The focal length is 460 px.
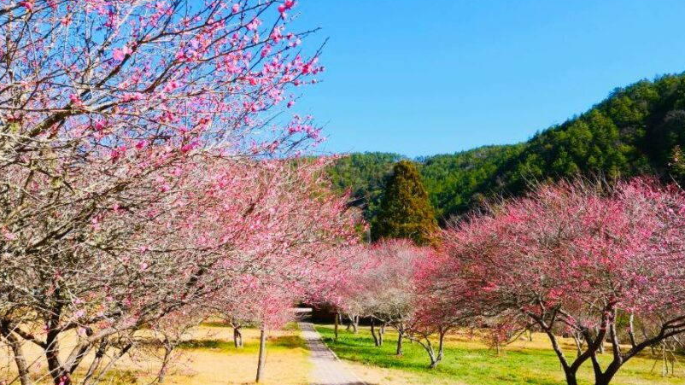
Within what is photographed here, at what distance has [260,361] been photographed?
18.2 metres

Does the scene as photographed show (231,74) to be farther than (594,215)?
No

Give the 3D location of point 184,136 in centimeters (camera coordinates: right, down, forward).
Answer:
(-120, -43, 348)

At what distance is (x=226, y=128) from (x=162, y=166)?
1.36 m

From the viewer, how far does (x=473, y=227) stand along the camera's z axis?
20776 millimetres

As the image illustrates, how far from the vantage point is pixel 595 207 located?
13512 mm

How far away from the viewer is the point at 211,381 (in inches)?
698

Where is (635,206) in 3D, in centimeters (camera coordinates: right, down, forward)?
(875, 41, 1374)

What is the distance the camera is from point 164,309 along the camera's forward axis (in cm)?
610

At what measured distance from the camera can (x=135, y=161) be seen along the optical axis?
361cm

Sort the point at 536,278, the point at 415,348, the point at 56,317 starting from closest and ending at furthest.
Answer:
the point at 56,317, the point at 536,278, the point at 415,348

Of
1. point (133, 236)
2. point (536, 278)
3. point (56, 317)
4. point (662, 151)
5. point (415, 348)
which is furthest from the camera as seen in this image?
point (662, 151)

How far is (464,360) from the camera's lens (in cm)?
2645

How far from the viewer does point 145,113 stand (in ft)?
11.2

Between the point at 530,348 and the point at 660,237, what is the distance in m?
30.0

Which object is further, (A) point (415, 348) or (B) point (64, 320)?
(A) point (415, 348)

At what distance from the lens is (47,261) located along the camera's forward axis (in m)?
3.85

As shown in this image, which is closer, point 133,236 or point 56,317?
point 133,236

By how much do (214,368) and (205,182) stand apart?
64.2 ft

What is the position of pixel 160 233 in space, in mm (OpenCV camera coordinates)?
(-2053, 461, 5181)

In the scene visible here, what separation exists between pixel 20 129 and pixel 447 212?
70.9 meters

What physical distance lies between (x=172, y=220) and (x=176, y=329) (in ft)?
23.5

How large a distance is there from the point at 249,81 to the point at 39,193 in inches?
77.2
